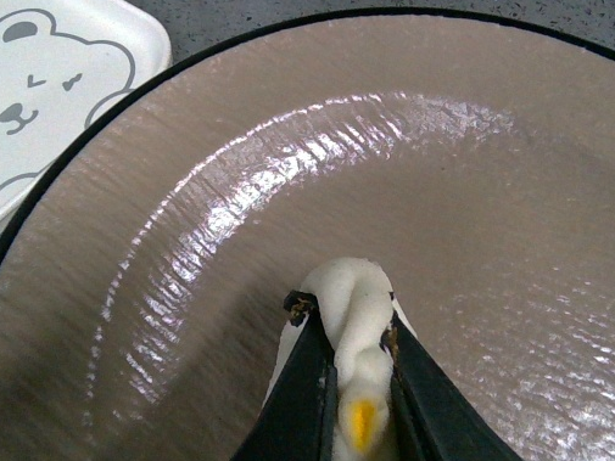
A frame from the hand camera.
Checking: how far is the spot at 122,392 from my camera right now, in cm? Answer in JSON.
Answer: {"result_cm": 12.4}
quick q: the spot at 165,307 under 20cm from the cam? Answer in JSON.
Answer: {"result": true}
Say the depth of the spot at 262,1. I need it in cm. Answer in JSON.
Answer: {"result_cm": 24.1}
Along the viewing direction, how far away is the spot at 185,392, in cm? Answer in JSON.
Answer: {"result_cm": 12.7}
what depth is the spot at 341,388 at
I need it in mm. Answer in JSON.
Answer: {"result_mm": 74}
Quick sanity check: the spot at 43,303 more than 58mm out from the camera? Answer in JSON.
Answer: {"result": true}
